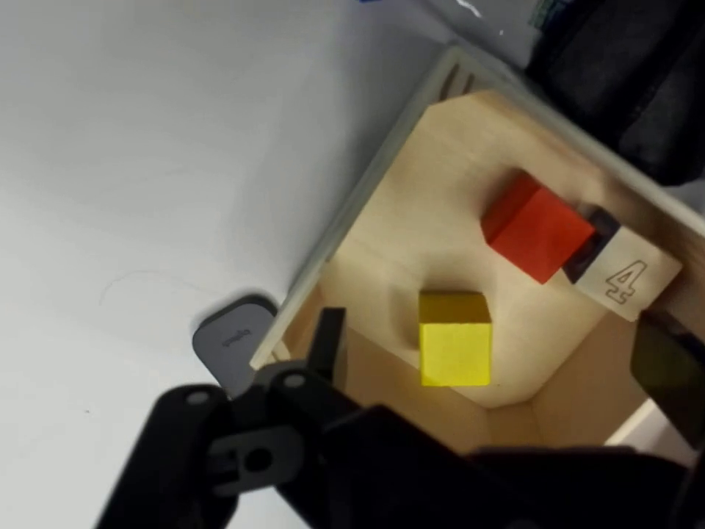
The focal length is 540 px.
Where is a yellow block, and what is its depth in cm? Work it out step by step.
Location: (455, 355)
Endpoints: (455, 291), (455, 386)
Span in the image = 386 - 291 = 95 px
Real span ~ 4.3 cm
Depth = focal length * real span / span in the image = 540 * 4.3 / 95 = 24.4 cm
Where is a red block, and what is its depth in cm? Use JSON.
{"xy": [541, 231], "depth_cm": 20.5}
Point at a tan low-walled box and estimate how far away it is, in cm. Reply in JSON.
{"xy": [383, 159], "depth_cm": 18.8}
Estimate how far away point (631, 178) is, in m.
0.17
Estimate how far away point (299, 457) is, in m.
0.12
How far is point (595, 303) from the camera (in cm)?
24.6
